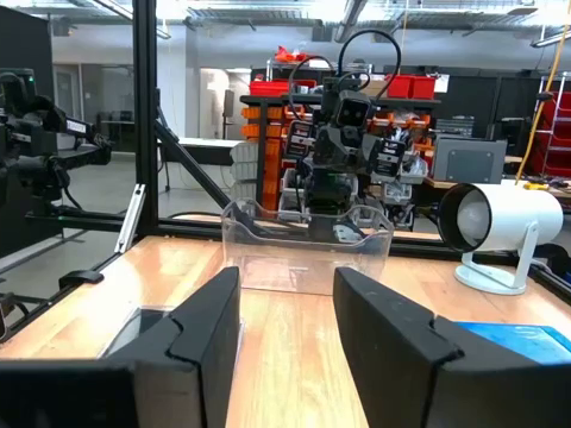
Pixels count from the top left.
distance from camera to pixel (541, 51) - 14.6 ft
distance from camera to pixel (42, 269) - 8.2 ft
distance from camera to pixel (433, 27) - 14.4 ft
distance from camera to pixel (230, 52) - 15.3 ft
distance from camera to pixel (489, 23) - 14.0 ft
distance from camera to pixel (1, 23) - 6.7 ft
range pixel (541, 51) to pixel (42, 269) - 17.5 ft
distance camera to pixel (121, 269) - 2.0 ft
